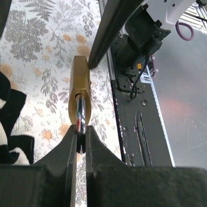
Who's closer to the camera, the padlock @ column 79, row 81 or the spot at column 188, row 126? -> the padlock @ column 79, row 81
Which is the closer of the two, the spot at column 95, row 4 or the spot at column 33, row 161? -> the spot at column 33, row 161
Measured from the camera, is the spot at column 186, row 15 farther than the spot at column 47, row 68? Return a boolean. -> true
What distance is the spot at column 83, row 104 from the camera at? Round it. -> 13 cm
In this picture, how far from the camera is the spot at column 123, row 3? Round it. -> 11 cm
Taking depth into account, what's the distance between the padlock @ column 79, row 81 and the spot at column 186, row 15? Round it. -> 88 cm
